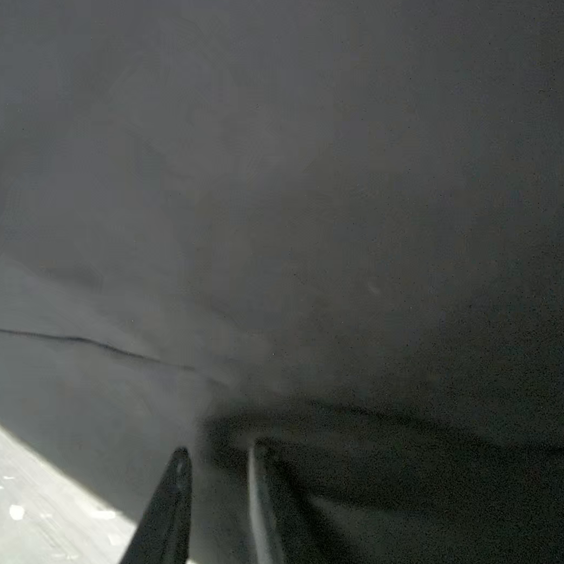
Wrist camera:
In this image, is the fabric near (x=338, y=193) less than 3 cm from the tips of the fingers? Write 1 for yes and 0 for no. 0
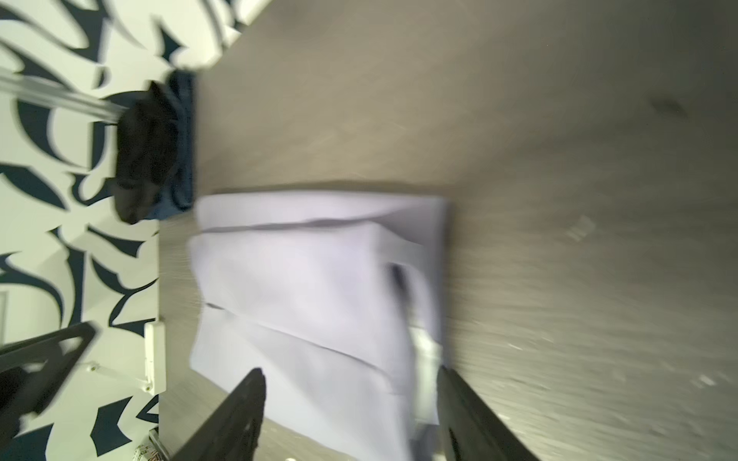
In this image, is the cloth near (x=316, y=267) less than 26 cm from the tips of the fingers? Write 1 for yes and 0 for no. 1
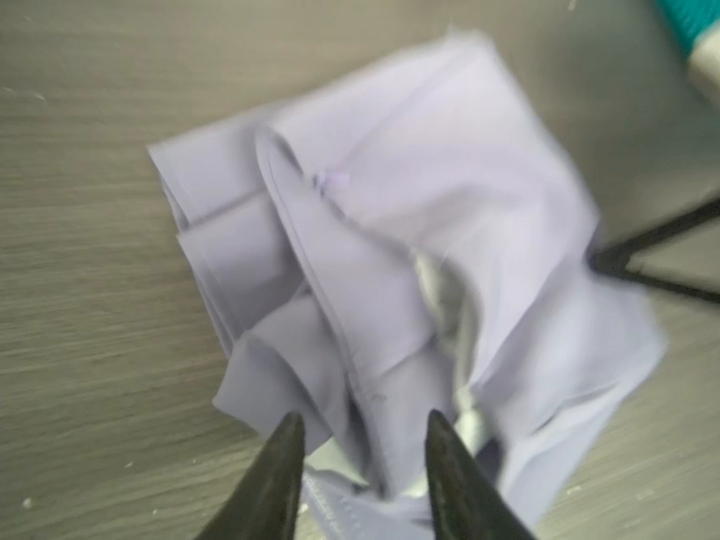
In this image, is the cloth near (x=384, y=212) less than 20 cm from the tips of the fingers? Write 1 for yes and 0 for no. 1
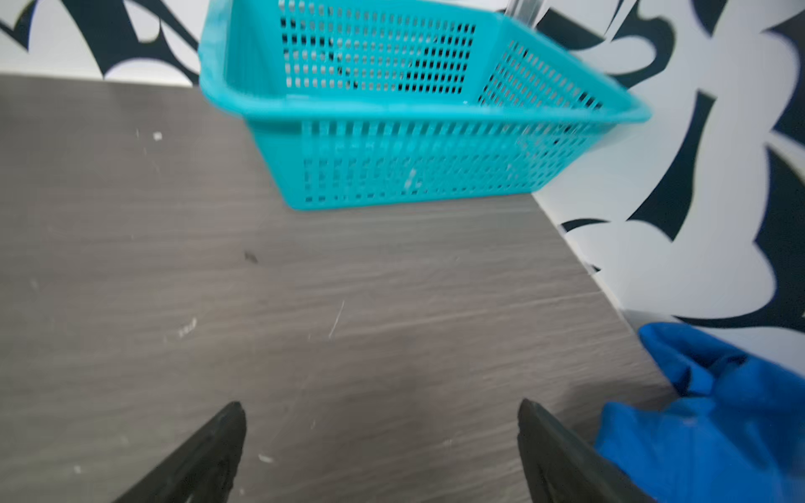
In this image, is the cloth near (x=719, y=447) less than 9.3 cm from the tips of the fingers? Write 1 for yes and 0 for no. 0
